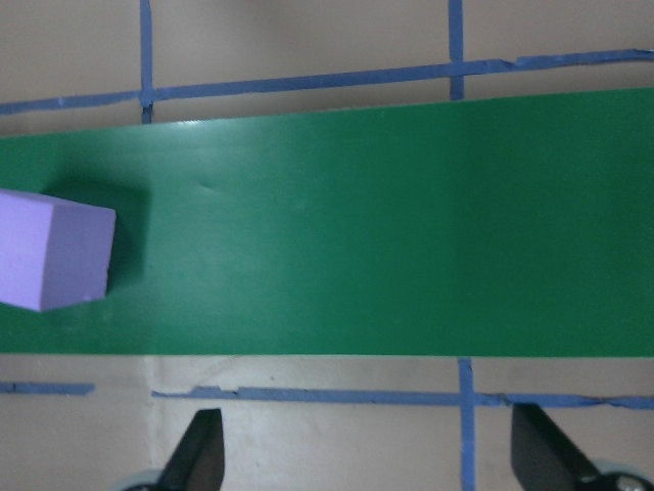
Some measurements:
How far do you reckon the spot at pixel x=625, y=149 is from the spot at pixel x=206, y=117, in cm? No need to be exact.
approx 29 centimeters
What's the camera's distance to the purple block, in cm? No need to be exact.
Maybe 27 centimeters.
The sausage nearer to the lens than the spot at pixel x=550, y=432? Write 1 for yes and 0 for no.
I can't find the sausage in this picture.
